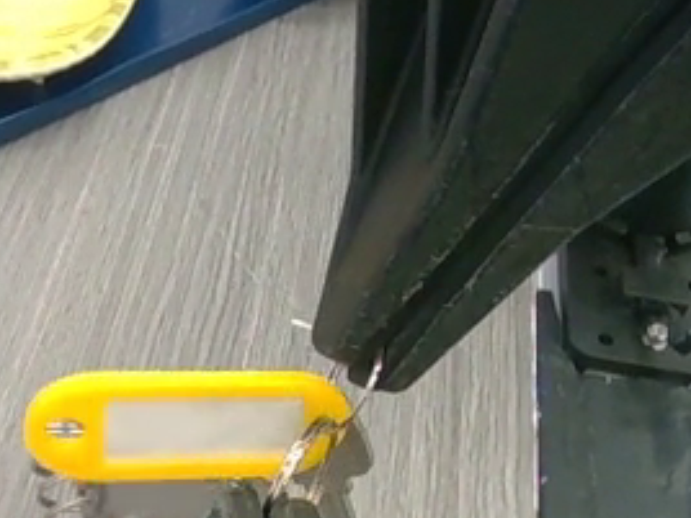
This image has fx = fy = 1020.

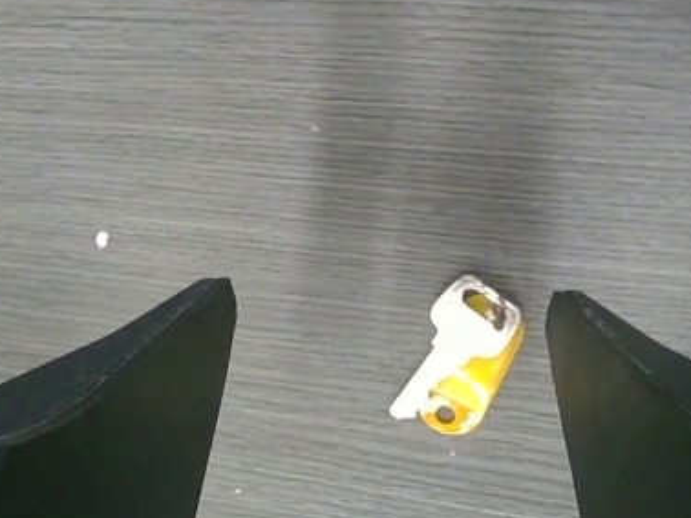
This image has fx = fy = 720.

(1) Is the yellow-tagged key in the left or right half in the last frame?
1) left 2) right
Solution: 2
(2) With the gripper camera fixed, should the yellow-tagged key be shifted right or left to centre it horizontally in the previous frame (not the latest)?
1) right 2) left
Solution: 1
